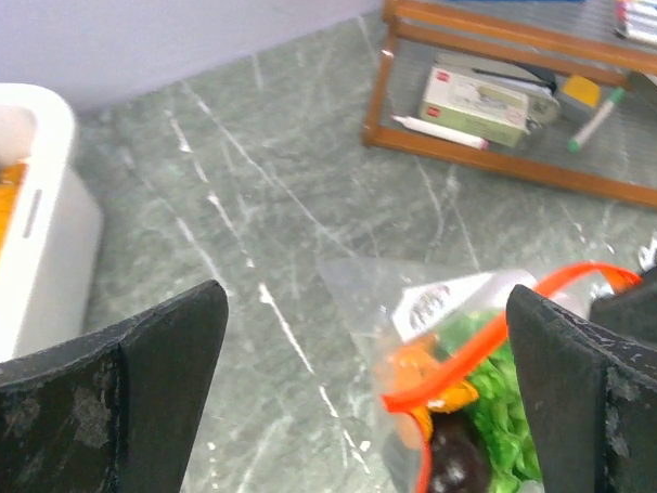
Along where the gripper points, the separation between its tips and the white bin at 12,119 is 211 mm.
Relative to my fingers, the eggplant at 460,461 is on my right.
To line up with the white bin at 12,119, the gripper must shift left.
